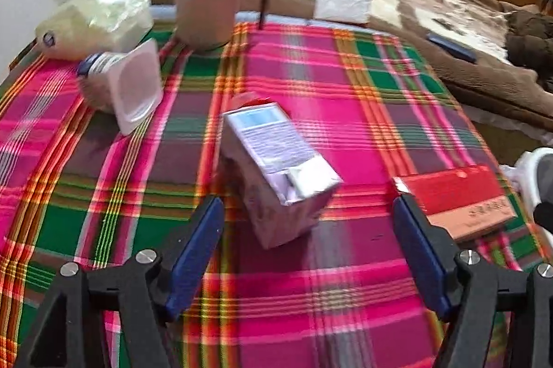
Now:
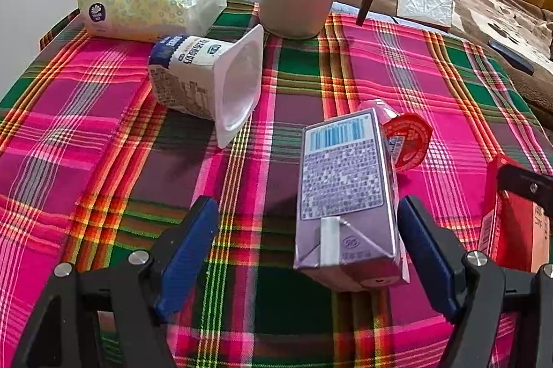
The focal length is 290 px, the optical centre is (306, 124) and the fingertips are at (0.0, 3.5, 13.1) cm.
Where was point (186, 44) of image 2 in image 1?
[100, 59]
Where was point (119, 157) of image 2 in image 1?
[58, 145]
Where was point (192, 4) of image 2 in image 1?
[115, 28]
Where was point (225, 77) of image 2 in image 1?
[119, 80]
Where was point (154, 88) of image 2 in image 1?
[84, 94]
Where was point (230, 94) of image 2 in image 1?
[128, 93]
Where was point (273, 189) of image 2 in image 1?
[159, 162]
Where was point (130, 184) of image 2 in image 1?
[63, 163]
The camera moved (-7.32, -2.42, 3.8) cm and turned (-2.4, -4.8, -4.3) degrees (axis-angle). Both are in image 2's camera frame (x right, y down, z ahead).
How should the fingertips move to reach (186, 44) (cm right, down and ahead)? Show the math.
Match in image 1: (100, 59)
Lens distortion: too large to triangulate
Estimated depth ≈ 15.5 cm
Right of the camera ≈ -7.0 cm
Down from the camera ≈ -4.7 cm
From the fingertips = (right, down, depth) - fingertips = (-7.0, -4.7, 15.5) - (0.0, 3.5, 13.1) = (-7.0, -8.2, 2.4) cm
Would the fingertips close on that exact spot? no
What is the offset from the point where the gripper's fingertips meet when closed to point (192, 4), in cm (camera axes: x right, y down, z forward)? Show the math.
Match in image 1: (115, 28)
Lens distortion: too large to triangulate
Estimated depth ≈ 21.1 cm
Right of the camera ≈ -9.4 cm
Down from the camera ≈ -9.9 cm
From the fingertips = (right, down, depth) - fingertips = (-9.4, -9.9, 21.1) - (0.0, 3.5, 13.1) = (-9.4, -13.4, 8.0) cm
Would the fingertips close on that exact spot? no
